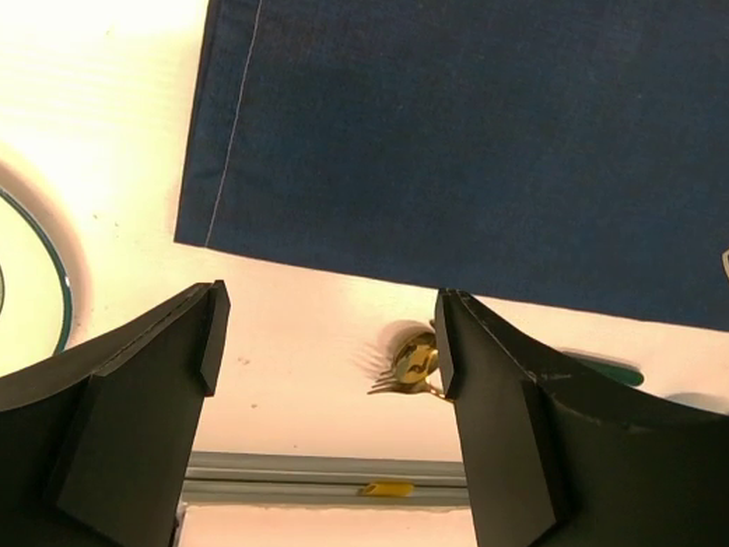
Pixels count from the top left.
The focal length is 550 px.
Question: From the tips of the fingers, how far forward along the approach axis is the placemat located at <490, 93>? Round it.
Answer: Still 18 cm.

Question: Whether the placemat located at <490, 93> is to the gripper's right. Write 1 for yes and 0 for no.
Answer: 1

